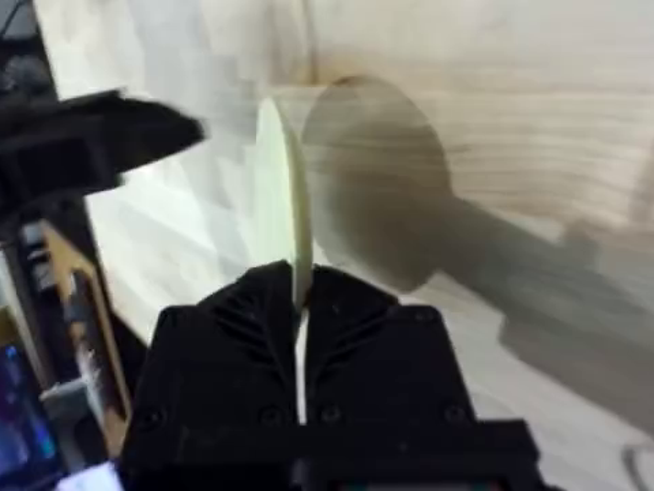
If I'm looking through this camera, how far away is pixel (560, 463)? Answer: 216 millimetres
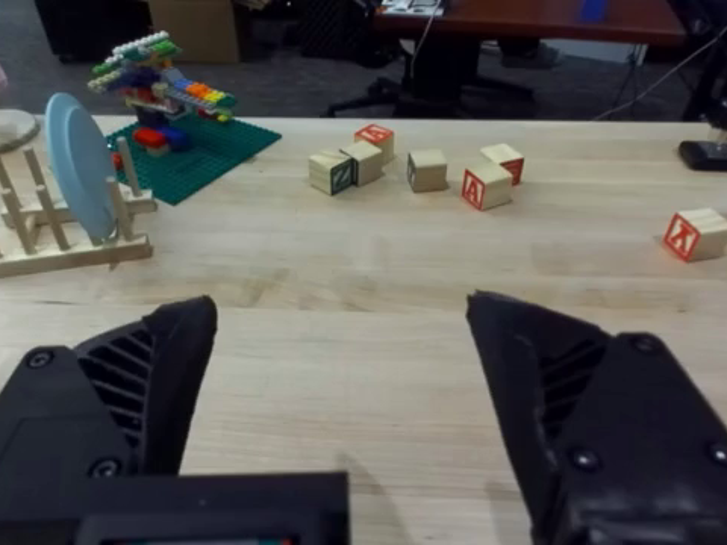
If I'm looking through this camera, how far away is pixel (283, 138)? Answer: 596 millimetres
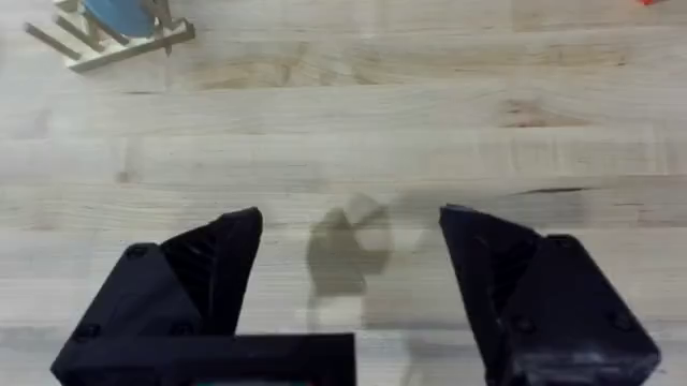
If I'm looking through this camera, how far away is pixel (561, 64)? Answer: 357 millimetres
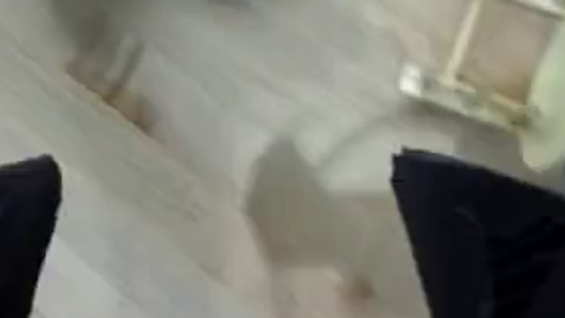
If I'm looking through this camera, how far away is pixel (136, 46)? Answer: 458 millimetres
